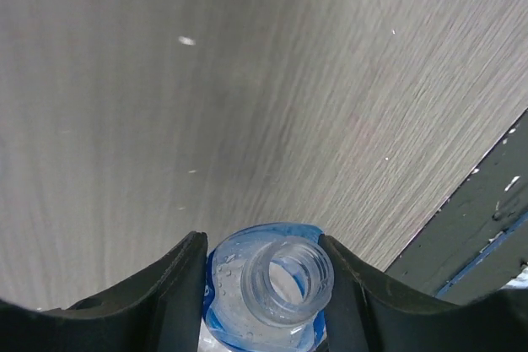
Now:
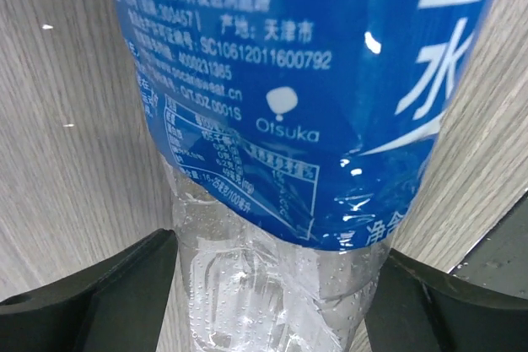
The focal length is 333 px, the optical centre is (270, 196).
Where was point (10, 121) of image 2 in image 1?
[149, 203]
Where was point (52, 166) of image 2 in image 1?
[160, 226]
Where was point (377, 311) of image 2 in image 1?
[328, 309]
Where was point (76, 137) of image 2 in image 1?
[182, 214]
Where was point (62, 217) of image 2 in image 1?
[149, 251]
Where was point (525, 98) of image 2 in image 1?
[394, 218]
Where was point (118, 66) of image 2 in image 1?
[219, 188]
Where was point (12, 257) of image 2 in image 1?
[98, 273]
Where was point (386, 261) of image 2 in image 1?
on the gripper
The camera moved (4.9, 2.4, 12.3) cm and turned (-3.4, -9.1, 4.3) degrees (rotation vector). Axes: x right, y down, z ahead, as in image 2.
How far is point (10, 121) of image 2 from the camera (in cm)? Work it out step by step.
Same point in image 1: (149, 203)
Lens distortion: small
Corrected for the turn = (149, 203) rotated by (3.4, 9.1, -4.3) degrees = (206, 190)
Disparity in x = 206 - 10 = 196 px
Pixels from centre = 206 - 270 = -64 px
Depth = (focal length × move right - pixels from centre × move ahead) / disparity = (333 × 4.9 - (-64) × 12.3) / 196 = (1631.7 - (-787.2)) / 196 = 2418.9 / 196 = 12.3 cm
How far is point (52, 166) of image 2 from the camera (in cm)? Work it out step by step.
Same point in image 1: (160, 226)
Lens distortion: small
Corrected for the turn = (160, 226) rotated by (3.4, 9.1, -4.3) degrees = (218, 211)
Disparity in x = 218 - 52 = 166 px
Pixels from centre = 218 - 270 = -52 px
Depth = (focal length × move right - pixels from centre × move ahead) / disparity = (333 × 4.9 - (-52) × 12.3) / 166 = (1631.7 - (-639.6)) / 166 = 2271.3 / 166 = 13.7 cm
